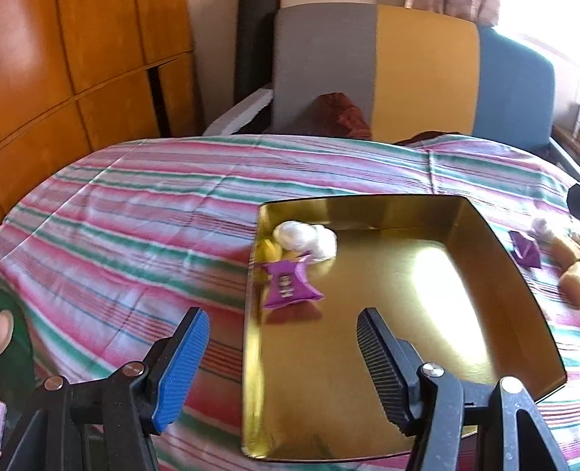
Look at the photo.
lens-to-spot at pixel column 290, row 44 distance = 91 cm.
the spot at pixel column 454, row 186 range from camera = 45 cm.
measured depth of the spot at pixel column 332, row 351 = 25 cm.
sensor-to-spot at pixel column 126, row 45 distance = 78 cm.
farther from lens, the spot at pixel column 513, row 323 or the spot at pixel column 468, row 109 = The spot at pixel column 468, row 109.
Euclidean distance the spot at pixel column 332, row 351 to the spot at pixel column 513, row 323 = 20 cm.
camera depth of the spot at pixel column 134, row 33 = 79 cm.
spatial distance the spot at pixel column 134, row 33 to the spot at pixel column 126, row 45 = 7 cm.
